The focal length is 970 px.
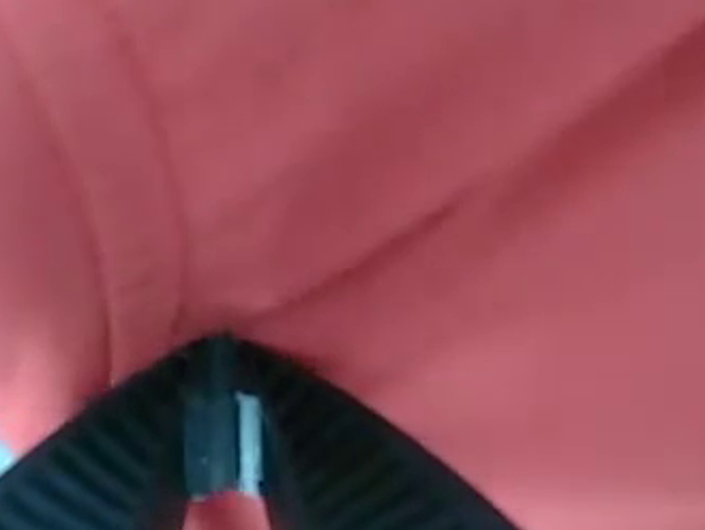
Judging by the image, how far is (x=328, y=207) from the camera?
109mm

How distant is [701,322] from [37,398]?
8.1 centimetres

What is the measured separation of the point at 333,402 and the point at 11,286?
0.127 ft

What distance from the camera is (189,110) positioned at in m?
0.099

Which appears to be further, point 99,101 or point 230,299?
point 230,299

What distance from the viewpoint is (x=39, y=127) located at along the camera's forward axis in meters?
0.094

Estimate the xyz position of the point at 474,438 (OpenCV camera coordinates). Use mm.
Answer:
(16, 22, 127)

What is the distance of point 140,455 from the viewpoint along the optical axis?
4.09 inches

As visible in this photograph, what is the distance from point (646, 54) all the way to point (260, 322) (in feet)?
0.177

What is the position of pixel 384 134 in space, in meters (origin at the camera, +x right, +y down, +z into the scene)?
(0.004, -0.014, 0.106)

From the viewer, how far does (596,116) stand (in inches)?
4.35

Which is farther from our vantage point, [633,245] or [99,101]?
[633,245]

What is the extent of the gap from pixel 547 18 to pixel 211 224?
4.3cm

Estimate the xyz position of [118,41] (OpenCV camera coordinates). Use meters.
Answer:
(-0.023, -0.022, 0.092)

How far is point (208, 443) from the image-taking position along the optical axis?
11.6 centimetres

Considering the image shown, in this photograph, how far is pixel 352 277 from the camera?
11.7 centimetres

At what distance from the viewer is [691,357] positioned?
4.93 inches

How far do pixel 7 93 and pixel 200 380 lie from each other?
0.042 meters

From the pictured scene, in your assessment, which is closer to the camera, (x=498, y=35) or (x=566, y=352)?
(x=498, y=35)

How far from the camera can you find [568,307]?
0.397ft
